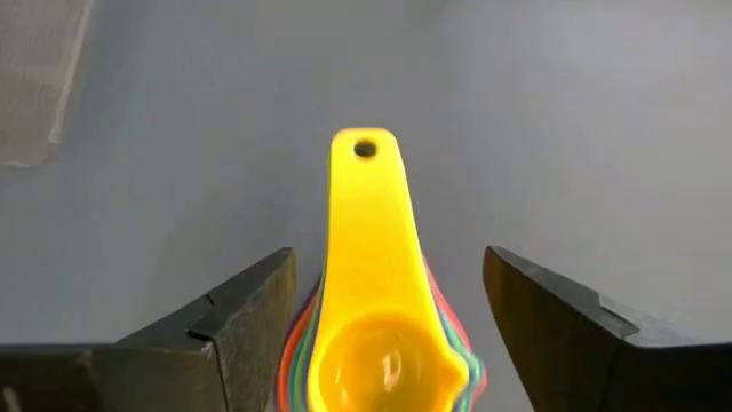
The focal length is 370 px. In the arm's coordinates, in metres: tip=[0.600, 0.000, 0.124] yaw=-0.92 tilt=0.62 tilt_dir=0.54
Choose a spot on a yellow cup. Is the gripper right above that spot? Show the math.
Yellow cup: pixel (372, 285)
Going straight down, the gripper lands at: (399, 269)
Error right in the image ≈ -0.011 m
Error up in the image ≈ -0.006 m
Image right, in the arm's axes = (cos(yaw), sin(yaw)) = (cos(-0.92), sin(-0.92)) = (0.606, -0.796)
Image up, in the arm's axes = (-sin(yaw), cos(yaw)) = (0.796, 0.606)
Move = error right · image right + error up · image up = -0.011 · (0.606, -0.796) + (-0.006) · (0.796, 0.606) = (-0.011, 0.005) m
New position = tip + move = (0.600, 0.000) + (-0.011, 0.005) = (0.589, 0.005) m
Length of the move = √((-0.011)² + 0.005²) = 0.012 m
Lined up (within 0.02 m)? 0.012 < 0.02, so yes
